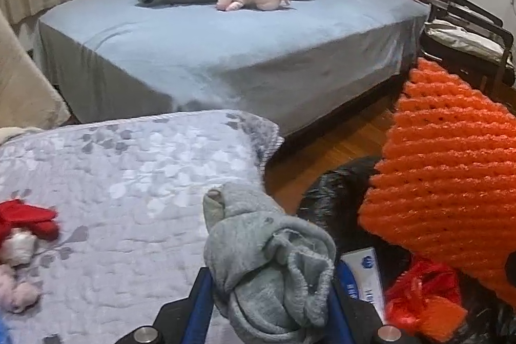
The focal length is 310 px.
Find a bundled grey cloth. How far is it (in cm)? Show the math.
Pixel: (267, 275)
Endpoints: (208, 268), (334, 267)
Size in the image = sqrt((334 - 208)^2 + (268 - 267)^2) = 126 px
Physical size: about 4.5 cm
Distance = focal length * physical size / size in the image = 310 * 4.5 / 126 = 11.1 cm
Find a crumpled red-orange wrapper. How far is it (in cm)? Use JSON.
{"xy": [420, 301], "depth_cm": 35.2}
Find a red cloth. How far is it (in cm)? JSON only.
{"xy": [5, 224], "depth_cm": 24.8}
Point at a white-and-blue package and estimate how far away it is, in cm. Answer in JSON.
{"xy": [362, 275], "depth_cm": 40.3}
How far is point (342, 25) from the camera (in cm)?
102.3
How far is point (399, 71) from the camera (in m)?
1.441
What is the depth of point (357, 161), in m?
0.366
